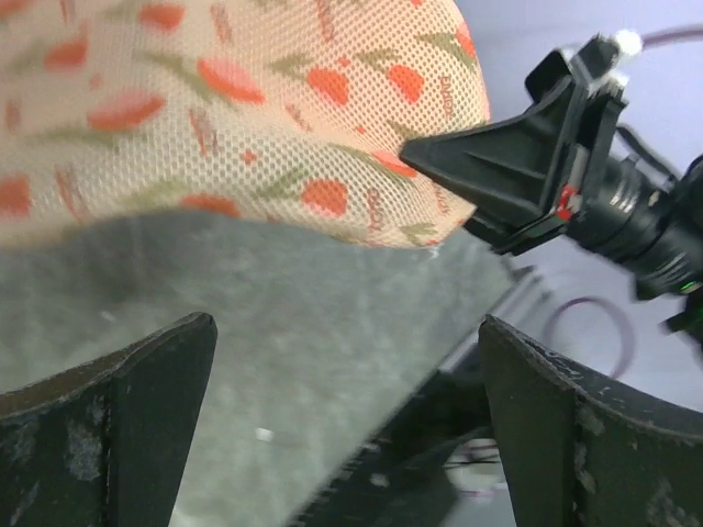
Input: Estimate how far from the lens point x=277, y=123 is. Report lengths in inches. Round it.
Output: 8 in from the camera.
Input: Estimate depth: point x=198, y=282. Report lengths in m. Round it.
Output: Point x=198, y=282 sits about 0.41 m away.
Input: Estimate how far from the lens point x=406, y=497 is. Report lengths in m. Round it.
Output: 0.47 m.
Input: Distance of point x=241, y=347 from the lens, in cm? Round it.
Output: 42 cm or so.
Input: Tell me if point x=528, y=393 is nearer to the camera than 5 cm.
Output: Nope.
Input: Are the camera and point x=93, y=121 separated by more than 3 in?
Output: Yep.
